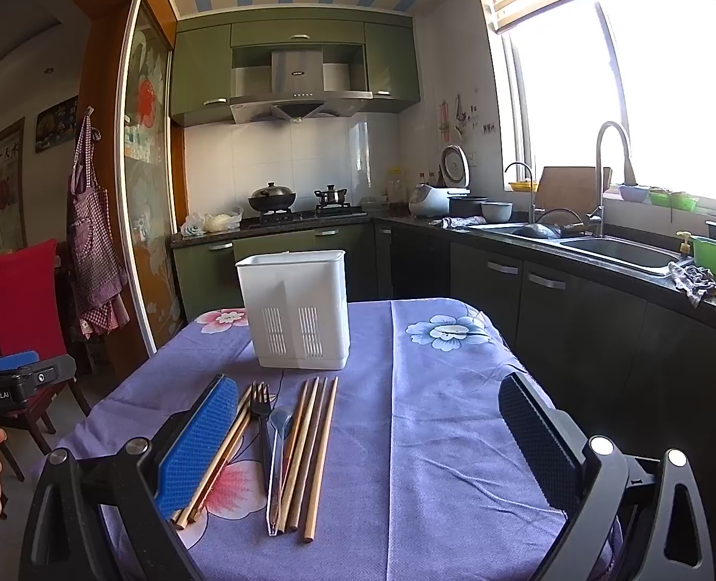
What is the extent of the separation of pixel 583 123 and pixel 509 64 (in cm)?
63.2

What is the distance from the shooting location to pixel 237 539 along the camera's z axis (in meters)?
0.186

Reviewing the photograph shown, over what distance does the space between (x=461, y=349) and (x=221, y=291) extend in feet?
5.604

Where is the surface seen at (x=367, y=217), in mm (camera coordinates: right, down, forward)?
(60, -459, 1988)

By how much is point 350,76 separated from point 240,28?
0.962 metres

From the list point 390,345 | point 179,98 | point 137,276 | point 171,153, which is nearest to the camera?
point 390,345

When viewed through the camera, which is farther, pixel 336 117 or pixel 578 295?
pixel 336 117

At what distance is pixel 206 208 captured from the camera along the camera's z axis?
2.185 m

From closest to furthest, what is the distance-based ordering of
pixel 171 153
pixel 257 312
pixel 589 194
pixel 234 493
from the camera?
pixel 234 493 < pixel 257 312 < pixel 589 194 < pixel 171 153

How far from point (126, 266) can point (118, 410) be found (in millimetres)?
1062

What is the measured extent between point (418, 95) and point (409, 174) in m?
0.650

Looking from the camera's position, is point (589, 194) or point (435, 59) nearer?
point (589, 194)

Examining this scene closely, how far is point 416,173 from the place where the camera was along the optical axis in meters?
2.340

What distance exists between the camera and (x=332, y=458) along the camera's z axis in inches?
11.10

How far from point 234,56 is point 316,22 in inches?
24.66

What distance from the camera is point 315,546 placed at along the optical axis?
18.5 centimetres

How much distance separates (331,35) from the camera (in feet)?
5.677

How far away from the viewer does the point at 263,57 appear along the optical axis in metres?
1.831

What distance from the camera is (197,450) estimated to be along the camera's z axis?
8.2 cm

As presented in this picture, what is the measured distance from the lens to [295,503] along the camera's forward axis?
22.5 centimetres

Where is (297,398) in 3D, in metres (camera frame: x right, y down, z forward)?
(-0.075, 0.134, 0.381)

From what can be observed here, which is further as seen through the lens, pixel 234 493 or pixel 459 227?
pixel 459 227

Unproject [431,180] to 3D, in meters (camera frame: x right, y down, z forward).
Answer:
(0.521, -0.781, 2.148)
